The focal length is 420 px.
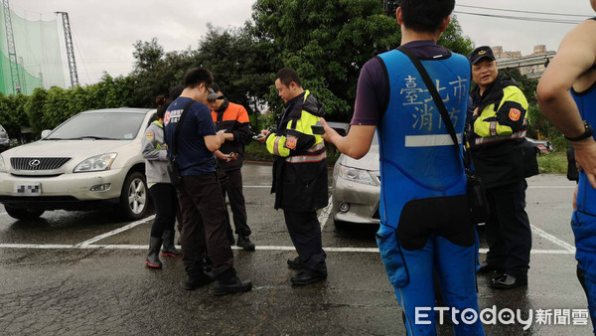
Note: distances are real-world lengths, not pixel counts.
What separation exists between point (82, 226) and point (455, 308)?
564 centimetres

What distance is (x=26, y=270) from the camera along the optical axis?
4.23 m

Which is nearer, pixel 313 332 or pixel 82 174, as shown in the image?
pixel 313 332

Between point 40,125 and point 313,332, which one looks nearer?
point 313,332

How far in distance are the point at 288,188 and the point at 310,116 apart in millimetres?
652

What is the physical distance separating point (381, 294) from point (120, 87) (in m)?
25.0

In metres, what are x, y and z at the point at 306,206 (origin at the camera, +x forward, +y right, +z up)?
(3.68, 0.07, -0.33)

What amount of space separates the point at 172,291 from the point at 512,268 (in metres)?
2.90

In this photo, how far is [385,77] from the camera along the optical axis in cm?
173

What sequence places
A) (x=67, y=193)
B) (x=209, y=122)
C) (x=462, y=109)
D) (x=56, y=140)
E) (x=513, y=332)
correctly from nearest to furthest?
1. (x=462, y=109)
2. (x=513, y=332)
3. (x=209, y=122)
4. (x=67, y=193)
5. (x=56, y=140)

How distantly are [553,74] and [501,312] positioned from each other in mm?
2249

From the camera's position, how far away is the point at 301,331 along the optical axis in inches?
113

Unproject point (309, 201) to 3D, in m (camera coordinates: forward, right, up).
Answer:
(3.68, 0.10, -0.29)

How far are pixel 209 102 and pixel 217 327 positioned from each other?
94.9 inches

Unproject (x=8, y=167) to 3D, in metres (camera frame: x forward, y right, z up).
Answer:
(5.84, -4.00, 0.01)

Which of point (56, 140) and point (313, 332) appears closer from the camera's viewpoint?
point (313, 332)

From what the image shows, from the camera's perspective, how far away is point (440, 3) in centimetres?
173

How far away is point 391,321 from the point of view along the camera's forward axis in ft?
9.82

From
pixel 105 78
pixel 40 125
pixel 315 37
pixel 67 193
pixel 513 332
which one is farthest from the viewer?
pixel 40 125

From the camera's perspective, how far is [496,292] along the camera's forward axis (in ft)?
11.3

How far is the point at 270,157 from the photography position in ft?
56.3

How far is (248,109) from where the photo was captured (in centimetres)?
2180

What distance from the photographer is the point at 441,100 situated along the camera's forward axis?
176cm
